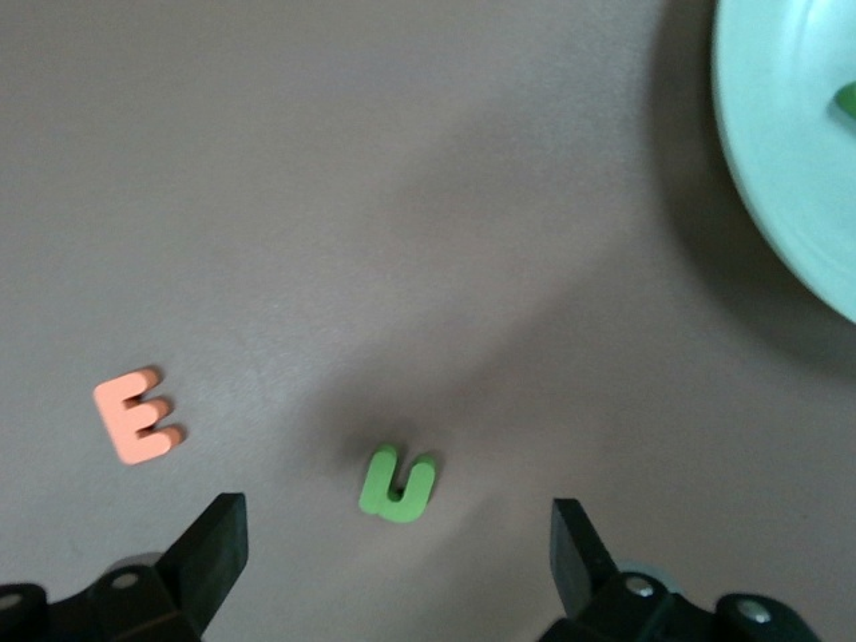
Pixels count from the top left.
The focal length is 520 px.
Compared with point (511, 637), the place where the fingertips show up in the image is higher.
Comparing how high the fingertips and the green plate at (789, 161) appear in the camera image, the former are lower.
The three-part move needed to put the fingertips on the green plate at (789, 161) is 13 centimetres right, 12 centimetres up and 2 centimetres forward.
